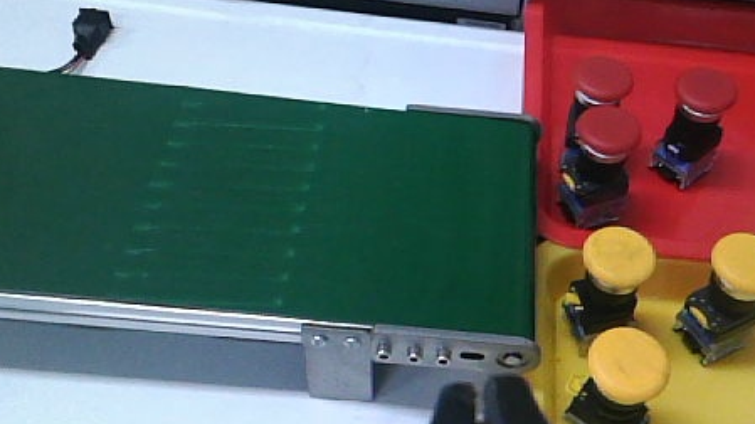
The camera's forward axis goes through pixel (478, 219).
Q: Taking the camera as the origin, where is the yellow button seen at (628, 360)? Express it as x, y, z in inches along x forward, y left, z up.
A: (15.1, -2.7, -2.6)
